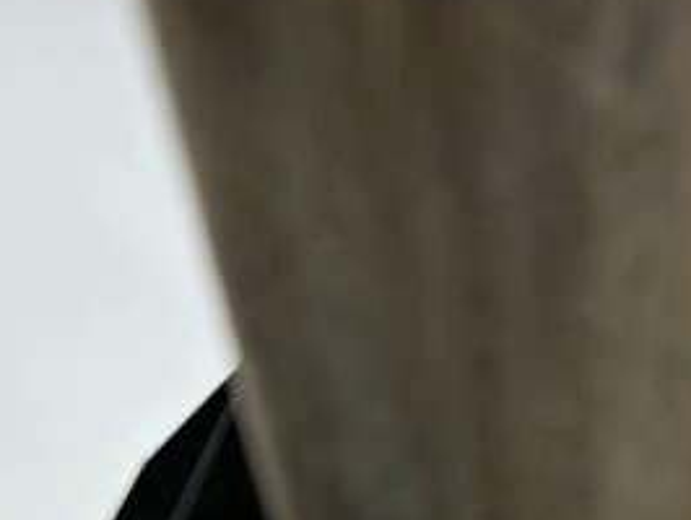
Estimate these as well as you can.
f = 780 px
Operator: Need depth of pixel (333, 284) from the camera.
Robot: 4.9 cm
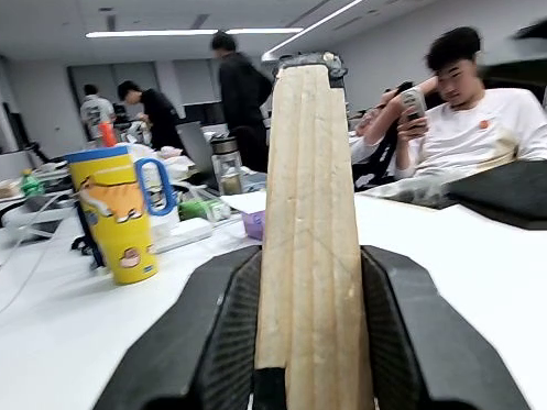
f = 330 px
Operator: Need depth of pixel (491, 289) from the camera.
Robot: 34.5 cm
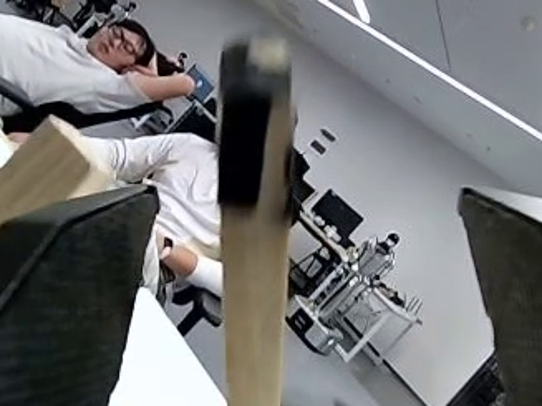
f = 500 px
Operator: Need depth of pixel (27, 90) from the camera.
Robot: 157.3 cm
